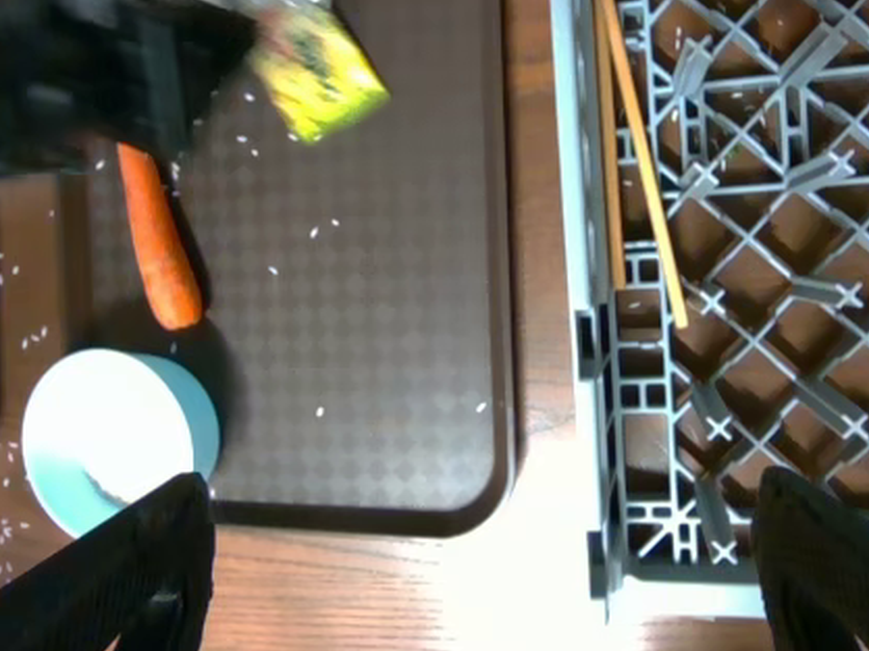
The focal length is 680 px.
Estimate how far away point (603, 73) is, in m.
0.351
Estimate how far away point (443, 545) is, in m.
0.403
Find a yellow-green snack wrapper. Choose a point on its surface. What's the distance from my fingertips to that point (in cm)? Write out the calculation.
Where the fingertips would meet: at (484, 527), depth ≈ 9.5 cm
Yellow-green snack wrapper: at (310, 63), depth ≈ 39.5 cm
Ahead = object depth - fingertip depth = 39.5 - 9.5 = 30.0 cm
Right of the fingertips ≈ -10.3 cm
Down from the fingertips ≈ -16.1 cm
Straight-line distance = √(ahead² + right² + down²) = √(30.0² + (-10.3)² + (-16.1)²) = 35.6 cm
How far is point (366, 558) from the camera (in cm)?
41.5
